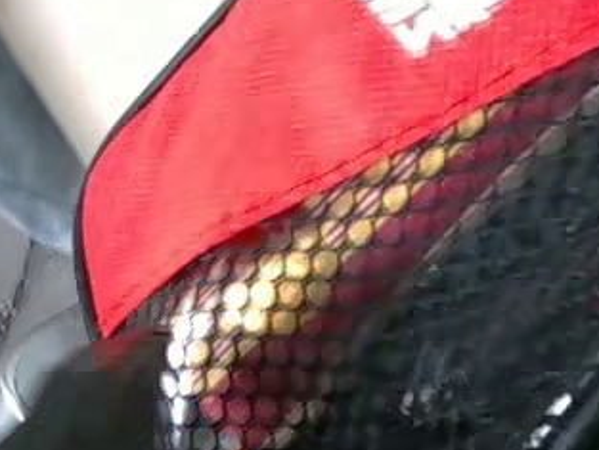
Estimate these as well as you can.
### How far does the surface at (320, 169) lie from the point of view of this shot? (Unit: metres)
0.129 m.

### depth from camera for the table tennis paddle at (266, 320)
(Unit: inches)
4.7 in.

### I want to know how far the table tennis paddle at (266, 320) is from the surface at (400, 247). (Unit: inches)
About 1.0 in, straight-line.

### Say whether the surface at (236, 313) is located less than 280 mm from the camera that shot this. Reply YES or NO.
YES.

